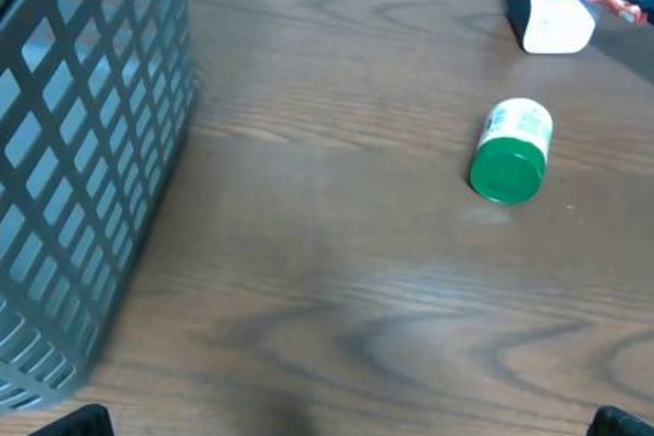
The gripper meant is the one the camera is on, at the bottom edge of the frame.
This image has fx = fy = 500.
What's the z-distance of the bottle at (514, 144) from the camera in inches? Just the number.
17.7

lateral delta fingertips to the bottle at (514, 144)
In inches, please. Just the number. Count left as positive.
-6.0

